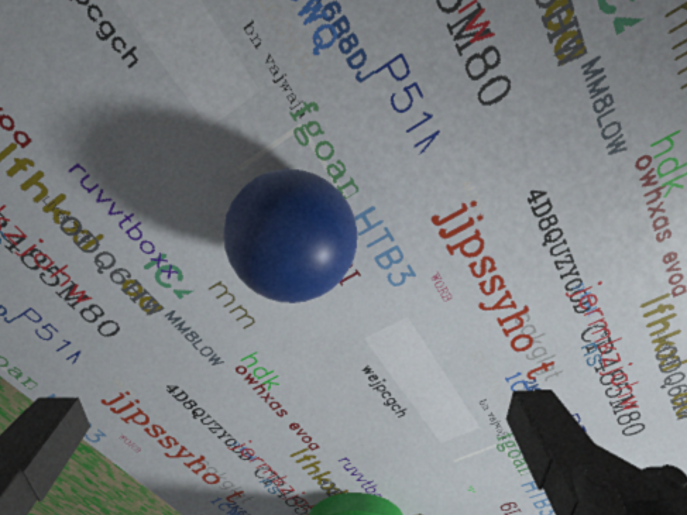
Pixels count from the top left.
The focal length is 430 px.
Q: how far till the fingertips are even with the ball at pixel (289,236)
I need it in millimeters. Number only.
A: 93
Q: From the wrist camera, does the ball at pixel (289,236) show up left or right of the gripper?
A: left
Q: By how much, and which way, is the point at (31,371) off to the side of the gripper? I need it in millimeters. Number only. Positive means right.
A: -211
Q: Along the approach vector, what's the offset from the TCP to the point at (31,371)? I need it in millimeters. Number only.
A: 167
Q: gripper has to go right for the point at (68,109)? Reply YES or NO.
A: NO.
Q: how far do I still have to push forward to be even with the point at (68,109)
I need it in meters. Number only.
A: 0.162
